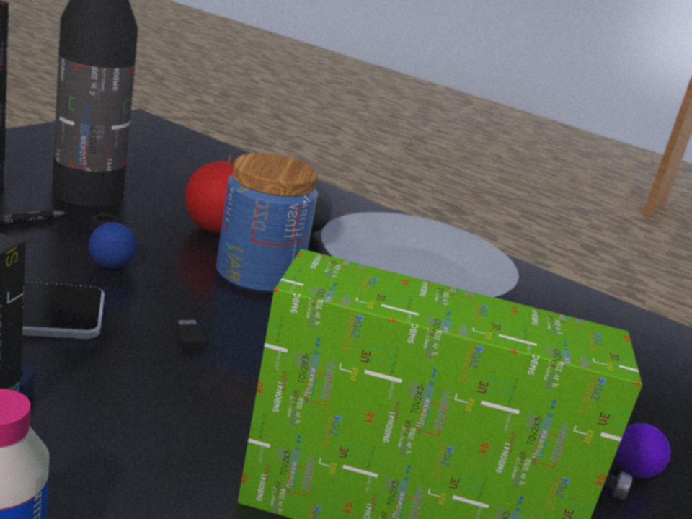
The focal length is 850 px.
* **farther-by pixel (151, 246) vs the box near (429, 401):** 366 mm
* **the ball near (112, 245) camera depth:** 758 mm
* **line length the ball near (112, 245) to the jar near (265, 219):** 138 mm
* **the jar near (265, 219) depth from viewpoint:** 758 mm
